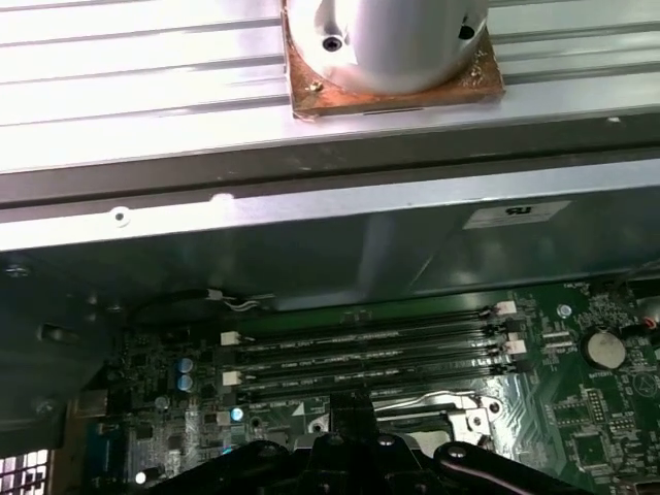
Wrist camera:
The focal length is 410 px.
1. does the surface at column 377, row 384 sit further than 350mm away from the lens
No.
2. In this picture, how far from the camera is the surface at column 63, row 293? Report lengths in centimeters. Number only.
14.9
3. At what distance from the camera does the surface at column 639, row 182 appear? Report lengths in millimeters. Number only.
93
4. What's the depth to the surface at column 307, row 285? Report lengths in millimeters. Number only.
198
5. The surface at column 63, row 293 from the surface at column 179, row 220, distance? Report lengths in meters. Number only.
0.089
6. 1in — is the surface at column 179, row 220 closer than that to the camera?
No.
